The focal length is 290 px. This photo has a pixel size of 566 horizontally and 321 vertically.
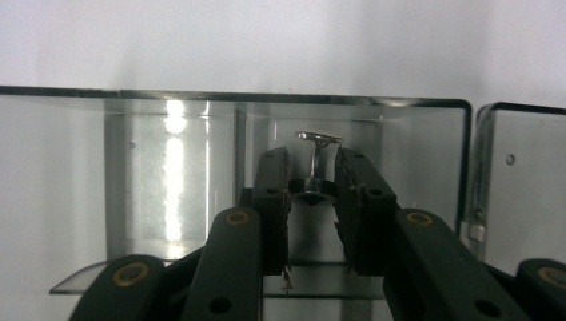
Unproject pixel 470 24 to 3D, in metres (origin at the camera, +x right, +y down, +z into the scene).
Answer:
(0.073, -0.053, 0.112)

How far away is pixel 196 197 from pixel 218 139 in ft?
0.081

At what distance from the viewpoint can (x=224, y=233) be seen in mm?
66

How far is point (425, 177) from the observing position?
11.6 centimetres

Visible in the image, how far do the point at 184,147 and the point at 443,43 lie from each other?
10.9cm

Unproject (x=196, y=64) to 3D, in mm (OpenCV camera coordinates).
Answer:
(-33, -37, 112)

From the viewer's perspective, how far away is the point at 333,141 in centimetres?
9.7

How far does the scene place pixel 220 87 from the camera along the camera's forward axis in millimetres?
113

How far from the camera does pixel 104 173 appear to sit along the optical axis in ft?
0.376

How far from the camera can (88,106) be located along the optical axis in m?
0.097

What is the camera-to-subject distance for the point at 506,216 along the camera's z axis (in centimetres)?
11.7

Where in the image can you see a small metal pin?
(318, 161)

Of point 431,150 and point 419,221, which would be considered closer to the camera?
point 419,221

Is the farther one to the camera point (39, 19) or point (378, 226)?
point (39, 19)

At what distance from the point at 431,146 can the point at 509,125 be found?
0.032 m

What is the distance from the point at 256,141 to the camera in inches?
4.49

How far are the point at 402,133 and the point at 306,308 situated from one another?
82mm

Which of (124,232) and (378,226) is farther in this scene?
(124,232)
